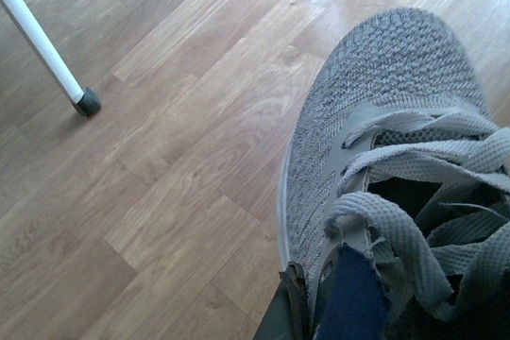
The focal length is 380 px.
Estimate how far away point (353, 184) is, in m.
0.100
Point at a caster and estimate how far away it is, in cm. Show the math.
Pixel: (89, 104)
Edge pixels: (82, 114), (95, 94)
Size in the image = √((95 − 82)² + (114 − 94)²) = 24 px
Actual size ≈ 5.3 cm
Distance = focal length × actual size / size in the image = 380 × 5.3 / 24 = 83.9 cm
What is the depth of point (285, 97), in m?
0.755
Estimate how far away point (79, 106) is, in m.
0.846
